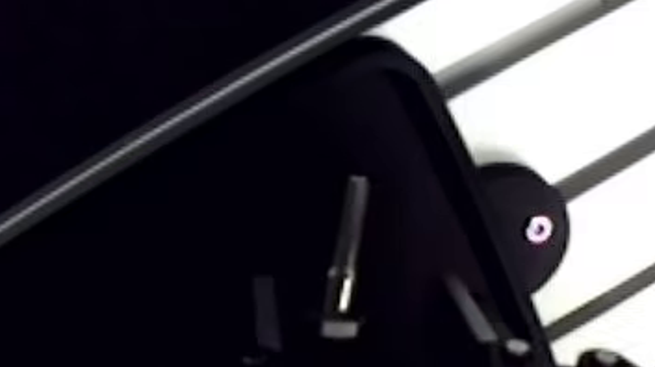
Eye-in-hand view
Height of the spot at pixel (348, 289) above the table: 1.7cm
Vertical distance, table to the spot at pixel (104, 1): 0.0cm
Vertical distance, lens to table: 18.7cm
